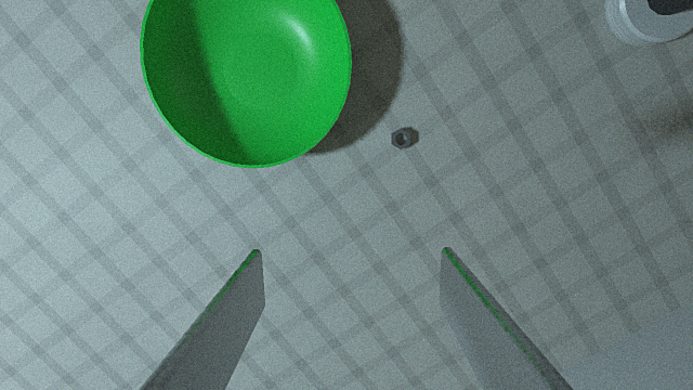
How far does the point at (231, 72) lie from the point of view of this shot?
Answer: roughly 33 cm
What's the distance to the nut at (406, 139) from the camera position?
Answer: roughly 34 cm
depth of the bowl at (247, 75)
Answer: roughly 33 cm
What is the distance between the point at (611, 228) and the nut at (406, 139), measured point to point?
Answer: roughly 26 cm
distance the bowl at (247, 75) and the point at (575, 111)
Answer: roughly 35 cm
